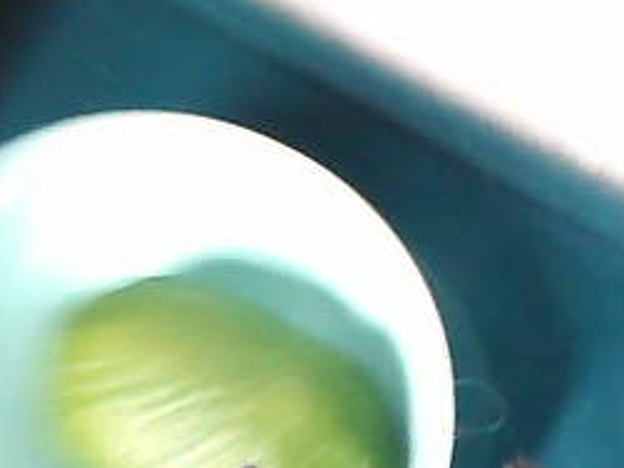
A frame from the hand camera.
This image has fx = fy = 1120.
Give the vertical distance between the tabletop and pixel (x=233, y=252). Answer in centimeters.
3.1
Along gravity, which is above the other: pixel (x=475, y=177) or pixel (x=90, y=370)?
pixel (x=90, y=370)
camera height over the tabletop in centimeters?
27.0
